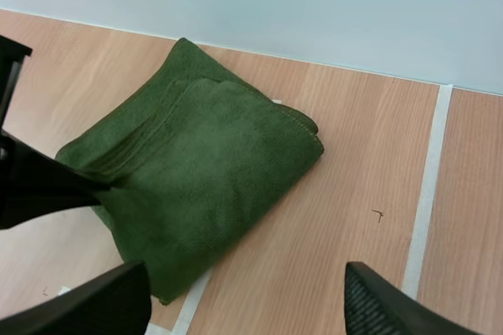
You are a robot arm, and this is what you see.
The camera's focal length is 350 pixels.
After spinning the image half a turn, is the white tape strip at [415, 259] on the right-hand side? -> No.
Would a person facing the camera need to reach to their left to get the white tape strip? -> Yes.
